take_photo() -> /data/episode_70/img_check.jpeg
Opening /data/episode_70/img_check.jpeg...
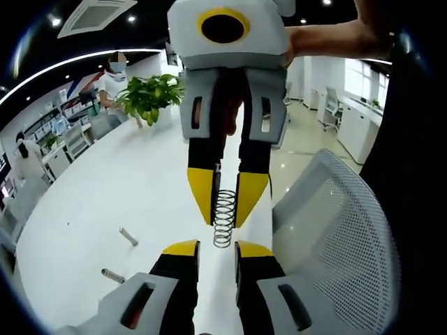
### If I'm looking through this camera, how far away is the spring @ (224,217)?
In camera coordinates, the spring @ (224,217) has a depth of 11.5 centimeters.

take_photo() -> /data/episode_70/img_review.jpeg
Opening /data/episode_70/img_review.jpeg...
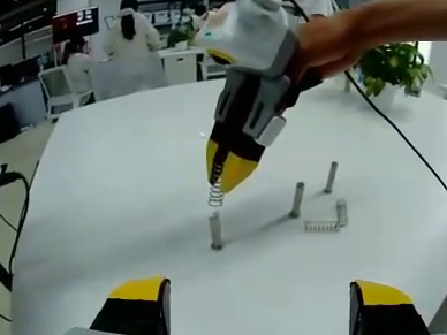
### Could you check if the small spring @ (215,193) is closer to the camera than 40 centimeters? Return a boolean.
True

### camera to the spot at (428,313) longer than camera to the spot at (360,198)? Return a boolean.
False

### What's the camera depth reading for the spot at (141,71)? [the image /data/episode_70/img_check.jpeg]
The camera sees the spot at (141,71) at a depth of 432.5 centimeters.

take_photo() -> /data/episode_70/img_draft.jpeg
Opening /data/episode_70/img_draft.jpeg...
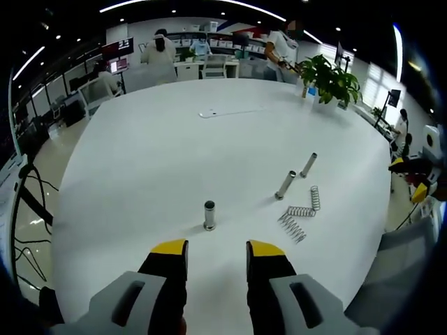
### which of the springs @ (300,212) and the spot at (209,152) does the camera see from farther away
Comparing the spot at (209,152) and the springs @ (300,212), the more distant object is the spot at (209,152).

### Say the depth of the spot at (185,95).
From the look of it, the spot at (185,95) is 58.7 centimeters from the camera.

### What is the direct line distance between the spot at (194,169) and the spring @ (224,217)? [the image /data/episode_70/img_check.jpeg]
Taking depth into account, the spot at (194,169) and the spring @ (224,217) are 4.4 centimeters apart.

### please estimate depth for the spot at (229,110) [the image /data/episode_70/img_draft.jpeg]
Looking through the camera, the spot at (229,110) is about 47.5 centimeters away.

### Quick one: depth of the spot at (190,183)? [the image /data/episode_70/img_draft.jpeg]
The distance between the lens and the spot at (190,183) is 25.0 centimeters.

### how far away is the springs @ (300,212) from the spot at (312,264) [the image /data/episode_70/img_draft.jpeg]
Going straight from the spot at (312,264) to the springs @ (300,212) covers 9.3 centimeters.

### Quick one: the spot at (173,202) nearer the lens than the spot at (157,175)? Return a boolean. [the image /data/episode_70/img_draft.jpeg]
True

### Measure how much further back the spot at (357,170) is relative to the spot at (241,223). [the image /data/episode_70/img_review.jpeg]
The depth offset of the spot at (357,170) relative to the spot at (241,223) is 10.2 centimeters.

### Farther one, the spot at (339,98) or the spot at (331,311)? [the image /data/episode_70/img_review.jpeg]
As for the spot at (339,98) and the spot at (331,311), the farther away is the spot at (339,98).

